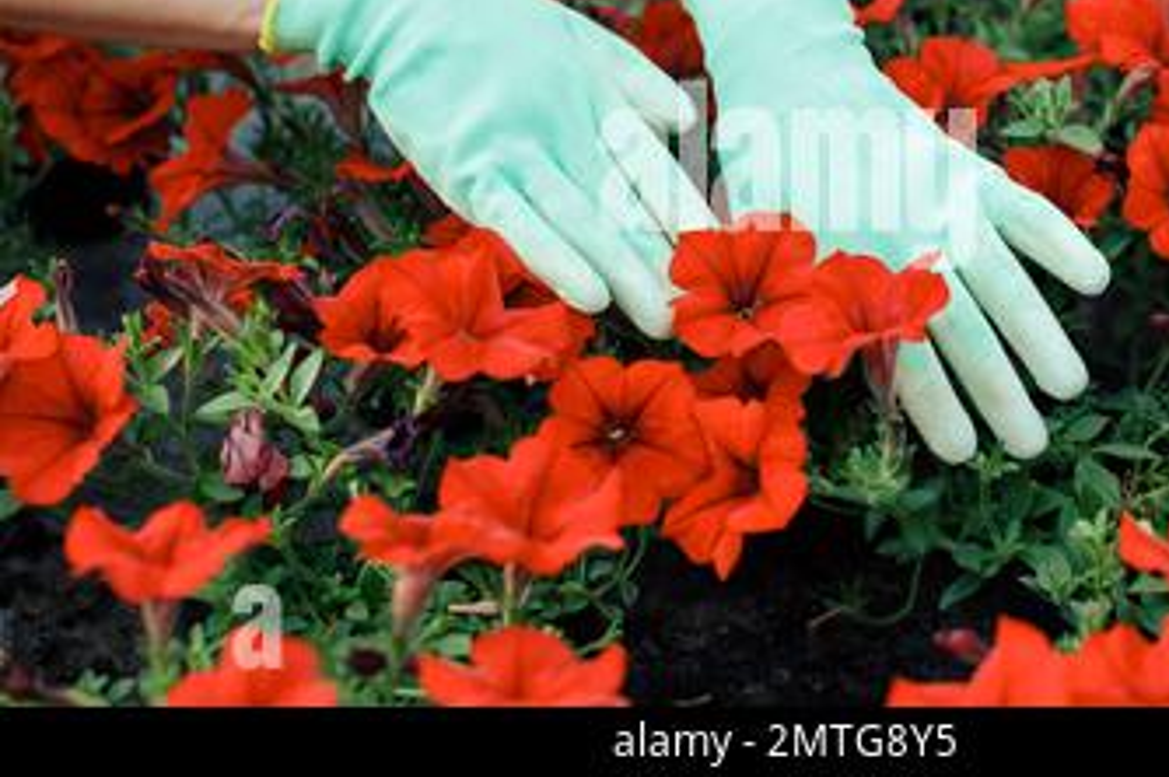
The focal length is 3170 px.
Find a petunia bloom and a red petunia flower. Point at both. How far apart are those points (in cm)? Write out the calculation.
Petunia bloom: pixel (159, 551), depth ≈ 105.7 cm
Red petunia flower: pixel (526, 673), depth ≈ 104.6 cm
Offset in the image plane ≈ 13.0 cm
Depth offset = 105.7 - 104.6 = 1.1 cm
Distance = sqrt(offset in the image plane^2 + depth offset^2) = sqrt(13.0^2 + 1.1^2) = 13.0 cm
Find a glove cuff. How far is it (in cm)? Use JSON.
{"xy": [768, 5], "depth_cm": 129.0}
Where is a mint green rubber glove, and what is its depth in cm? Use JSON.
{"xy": [887, 190], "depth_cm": 124.4}
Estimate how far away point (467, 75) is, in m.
1.251
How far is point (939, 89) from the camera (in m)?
1.299
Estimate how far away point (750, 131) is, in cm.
127.2
